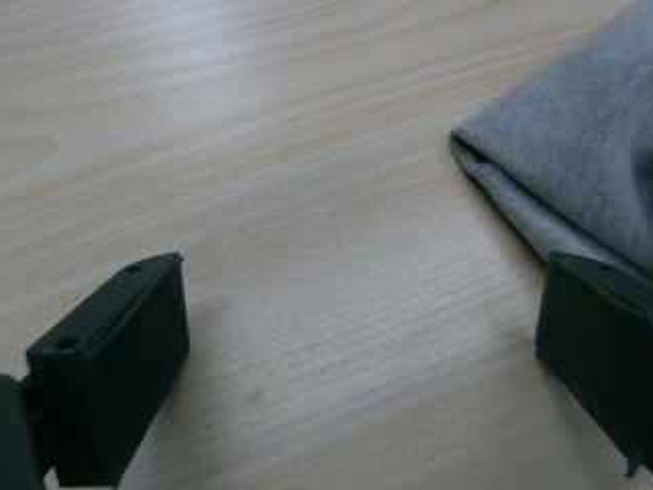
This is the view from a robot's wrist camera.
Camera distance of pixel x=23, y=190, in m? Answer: 0.121 metres
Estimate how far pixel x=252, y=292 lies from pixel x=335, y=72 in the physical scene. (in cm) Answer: 8.1 centimetres
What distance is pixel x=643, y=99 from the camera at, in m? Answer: 0.119 metres
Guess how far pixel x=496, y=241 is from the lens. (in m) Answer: 0.114 metres
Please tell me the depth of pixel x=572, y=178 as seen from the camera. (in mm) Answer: 114 millimetres
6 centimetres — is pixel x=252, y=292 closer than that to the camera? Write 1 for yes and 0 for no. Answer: 0
